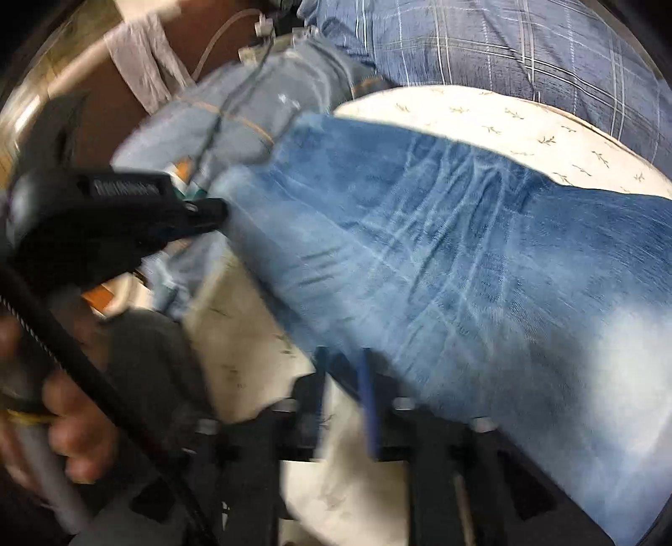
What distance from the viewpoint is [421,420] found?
7.5 centimetres

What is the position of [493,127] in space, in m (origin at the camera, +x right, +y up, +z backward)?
(0.188, 0.192, -0.228)

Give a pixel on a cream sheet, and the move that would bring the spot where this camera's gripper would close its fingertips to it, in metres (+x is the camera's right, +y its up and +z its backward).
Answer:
[525, 130], offset (0.228, 0.227, -0.081)

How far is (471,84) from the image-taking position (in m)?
0.29

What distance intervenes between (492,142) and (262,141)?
303 millimetres

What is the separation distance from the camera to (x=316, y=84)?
354 mm

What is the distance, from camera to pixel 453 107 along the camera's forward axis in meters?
0.26

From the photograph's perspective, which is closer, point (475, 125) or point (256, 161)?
point (475, 125)

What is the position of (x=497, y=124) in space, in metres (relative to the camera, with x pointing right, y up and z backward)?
(0.198, 0.200, -0.228)

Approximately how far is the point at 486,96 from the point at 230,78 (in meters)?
0.43

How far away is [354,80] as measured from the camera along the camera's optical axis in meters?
0.37

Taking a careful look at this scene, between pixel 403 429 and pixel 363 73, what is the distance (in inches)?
21.57

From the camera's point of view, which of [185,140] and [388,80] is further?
[388,80]

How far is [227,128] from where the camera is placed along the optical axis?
302 mm

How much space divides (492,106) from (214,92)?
438 millimetres

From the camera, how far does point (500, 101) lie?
238 millimetres

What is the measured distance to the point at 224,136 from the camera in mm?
298

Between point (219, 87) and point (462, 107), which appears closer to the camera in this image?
point (462, 107)
